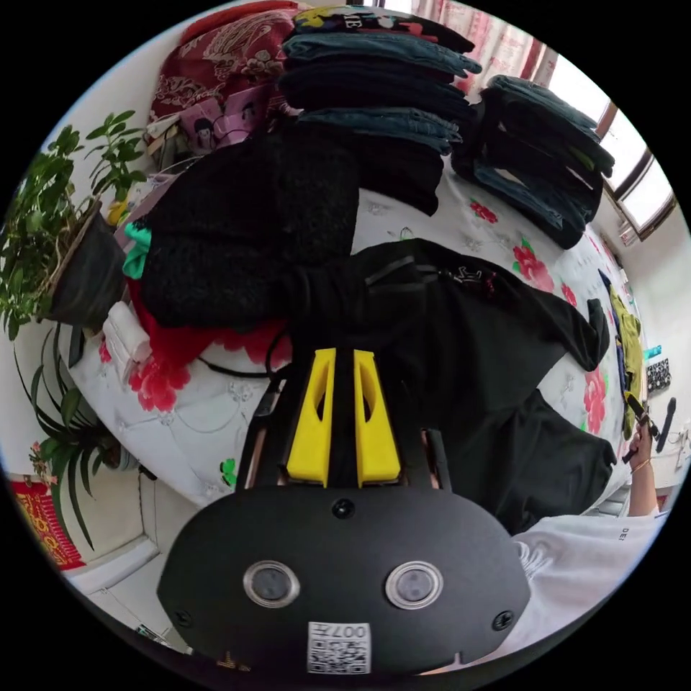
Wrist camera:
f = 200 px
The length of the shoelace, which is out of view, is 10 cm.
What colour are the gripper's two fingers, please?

Yellow

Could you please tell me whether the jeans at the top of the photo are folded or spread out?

Folded and stacked

Please compare the point at (x=186, y=436) and the point at (x=391, y=217) and say which is nearer to the camera.

The point at (x=186, y=436).

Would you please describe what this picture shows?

A gripper is held over a black garment on a white surface with a floral pattern, with stacks of folded clothes behind it and potted plants to the left.

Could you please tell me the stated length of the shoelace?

10 cm

What depth would a depth sensor at the camera report for the flowered bed at (x=194, y=410)?

21.6 cm.

From the camera, how far is the point at (x=248, y=343)?

24.6 cm.

